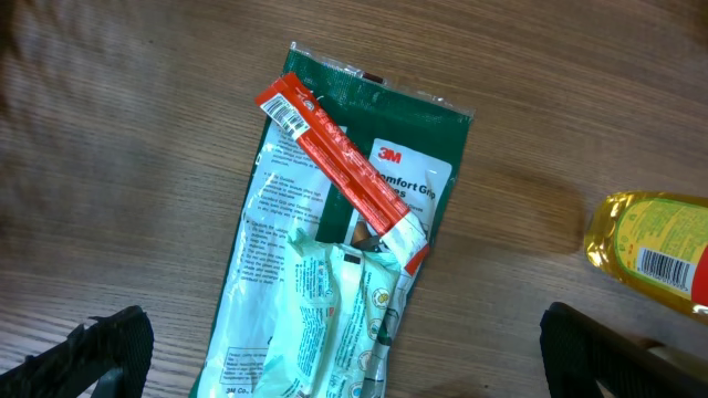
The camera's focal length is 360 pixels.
To swap the small bottle at pixel (647, 232) and the green packet at pixel (406, 128), which way should someone at the camera slide the green packet at pixel (406, 128), right or left?
right
In a mirror-image copy of this photo, is the green packet at pixel (406, 128) to the left or right of the small bottle at pixel (647, 232)?
right
